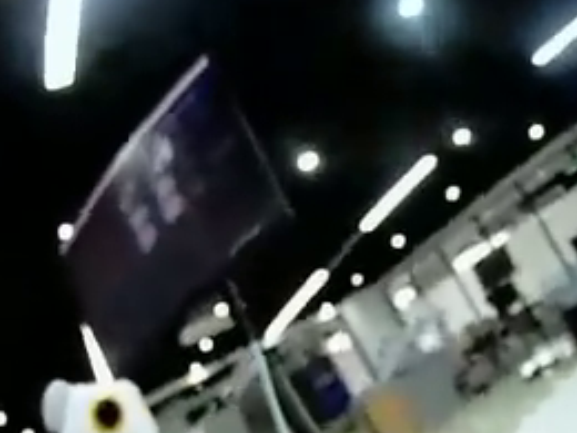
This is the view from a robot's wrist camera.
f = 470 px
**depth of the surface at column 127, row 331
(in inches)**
36.0 inches

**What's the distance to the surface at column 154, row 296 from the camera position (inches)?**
33.9 inches

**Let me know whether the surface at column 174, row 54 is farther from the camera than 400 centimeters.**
no

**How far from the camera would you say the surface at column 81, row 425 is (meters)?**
0.288 meters

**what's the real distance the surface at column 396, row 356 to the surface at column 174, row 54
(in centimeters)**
431.5 centimeters

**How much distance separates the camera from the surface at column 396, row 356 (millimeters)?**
5449 millimeters

